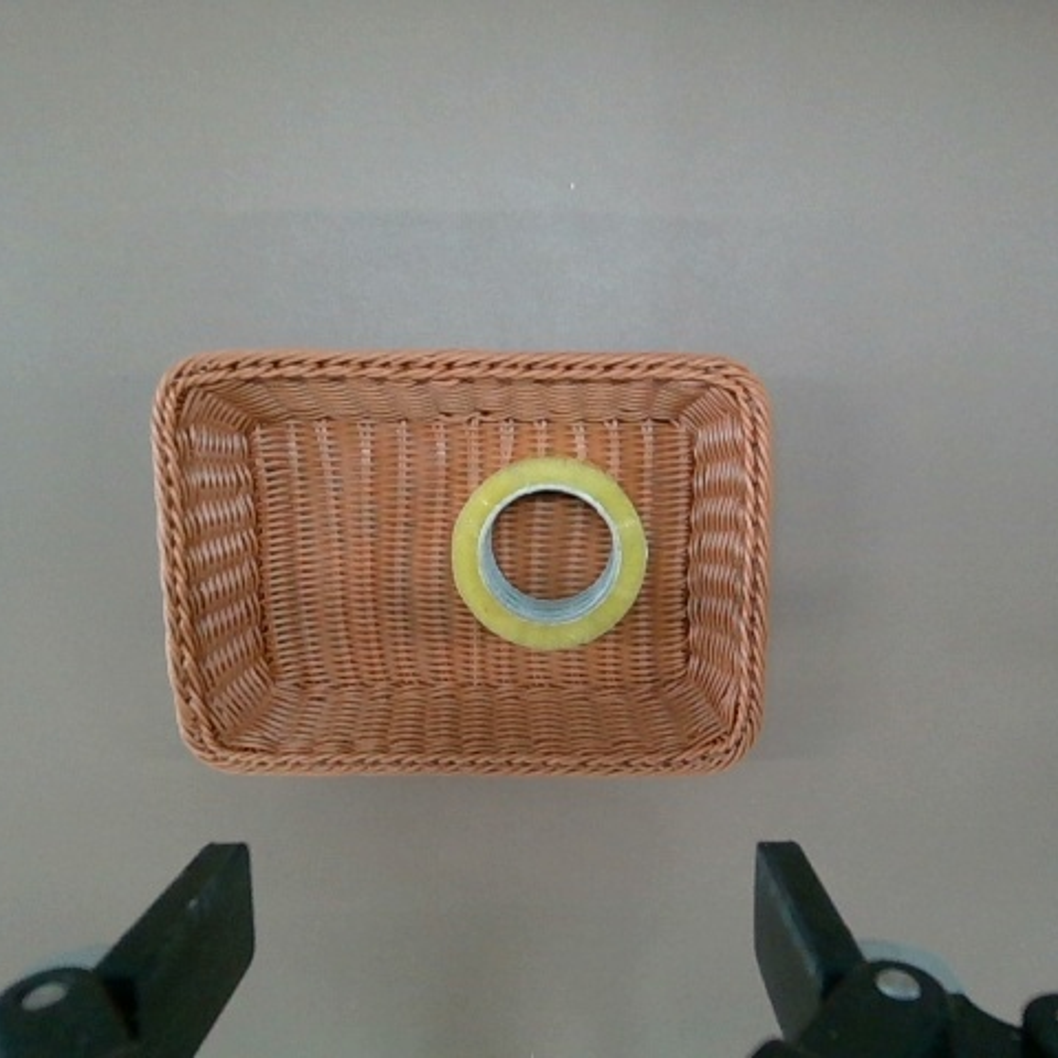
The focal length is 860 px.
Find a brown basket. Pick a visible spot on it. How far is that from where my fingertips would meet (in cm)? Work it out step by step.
Where the fingertips would meet: pixel (506, 861), depth: about 16.4 cm
Brown basket: pixel (316, 472), depth: about 53.2 cm
Forward = object depth - fingertip depth = 53.2 - 16.4 = 36.8 cm
Right of the fingertips: about -14.2 cm
Down from the fingertips: about -10.3 cm
Straight-line distance = sqrt(forward^2 + right^2 + down^2) = sqrt(36.8^2 + (-14.2)^2 + (-10.3)^2) = 40.8 cm
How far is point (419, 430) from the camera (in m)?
0.529
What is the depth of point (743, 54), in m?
0.504
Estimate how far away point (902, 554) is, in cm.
54.7
